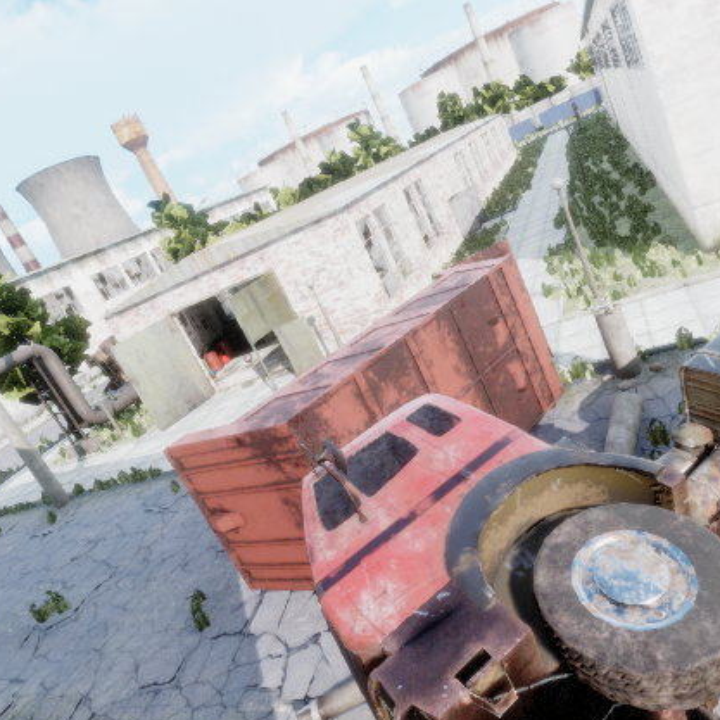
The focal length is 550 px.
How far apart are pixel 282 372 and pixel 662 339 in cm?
1446

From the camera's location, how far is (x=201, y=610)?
981 cm

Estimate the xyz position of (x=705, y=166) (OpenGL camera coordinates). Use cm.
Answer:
(861, 485, -1341)

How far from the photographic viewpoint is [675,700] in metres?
3.19

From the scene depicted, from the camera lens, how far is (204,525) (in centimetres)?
1345

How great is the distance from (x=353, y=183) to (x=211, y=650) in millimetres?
23097

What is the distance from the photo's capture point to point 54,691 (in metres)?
10.3

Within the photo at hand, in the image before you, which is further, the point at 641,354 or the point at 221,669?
the point at 641,354

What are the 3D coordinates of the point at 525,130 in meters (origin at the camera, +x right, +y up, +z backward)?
(23.38, 32.50, -75.81)

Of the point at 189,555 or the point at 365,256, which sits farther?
the point at 365,256

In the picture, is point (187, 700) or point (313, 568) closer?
point (313, 568)

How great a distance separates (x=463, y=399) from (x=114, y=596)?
8.79 m

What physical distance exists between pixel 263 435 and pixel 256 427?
176 millimetres

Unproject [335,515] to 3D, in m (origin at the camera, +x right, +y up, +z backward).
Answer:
(-0.26, -1.69, -6.18)

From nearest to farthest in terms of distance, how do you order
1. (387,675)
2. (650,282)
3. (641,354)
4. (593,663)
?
(593,663) → (387,675) → (641,354) → (650,282)

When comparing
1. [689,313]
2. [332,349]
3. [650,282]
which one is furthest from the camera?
[332,349]

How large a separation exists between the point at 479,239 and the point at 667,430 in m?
19.2

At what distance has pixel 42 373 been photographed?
23.7 metres

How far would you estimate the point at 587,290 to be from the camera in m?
14.7

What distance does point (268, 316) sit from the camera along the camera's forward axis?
1985 cm

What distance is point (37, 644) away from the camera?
39.0 feet

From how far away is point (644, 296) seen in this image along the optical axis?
13.6 meters

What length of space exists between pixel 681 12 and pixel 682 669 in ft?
47.3
